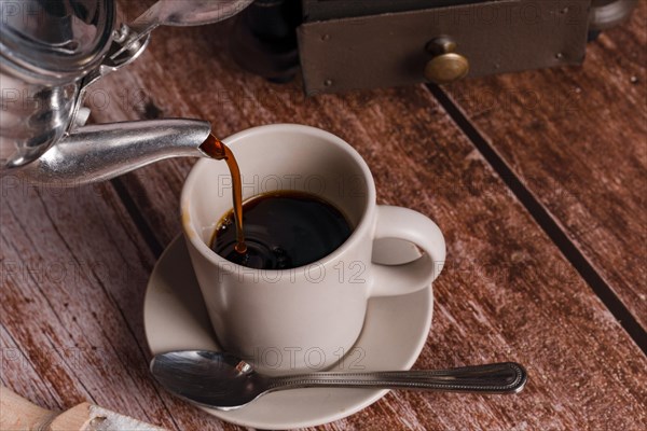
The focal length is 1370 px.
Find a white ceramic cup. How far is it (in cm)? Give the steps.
Location: (315, 288)
Edges: (270, 126), (328, 365)
Apparent size = √((328 − 270)² + (365 − 126)²) = 246 px
Actual size ≈ 9.2 cm
Depth = focal length × actual size / apparent size = 1370 × 9.2 / 246 = 51.2 cm
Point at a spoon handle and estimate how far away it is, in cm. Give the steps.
Location: (417, 379)
Edges: (269, 384), (525, 377)
Apparent size = √((525 − 269)² + (384 − 377)²) = 256 px
Actual size ≈ 9.6 cm
Depth = focal length × actual size / apparent size = 1370 × 9.6 / 256 = 51.4 cm
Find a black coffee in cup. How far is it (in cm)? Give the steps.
Location: (283, 231)
Edges: (210, 241), (347, 222)
Apparent size = √((347 − 210)² + (241 − 222)²) = 138 px
Actual size ≈ 5.4 cm
Depth = focal length × actual size / apparent size = 1370 × 5.4 / 138 = 53.6 cm
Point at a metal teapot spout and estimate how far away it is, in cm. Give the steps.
Location: (114, 151)
Edges: (15, 172), (209, 129)
Apparent size = √((209 − 15)² + (172 − 129)²) = 199 px
Actual size ≈ 6.8 cm
Depth = focal length × actual size / apparent size = 1370 × 6.8 / 199 = 46.8 cm
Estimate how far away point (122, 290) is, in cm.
57.0
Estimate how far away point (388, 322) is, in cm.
53.9
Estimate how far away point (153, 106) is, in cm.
63.6
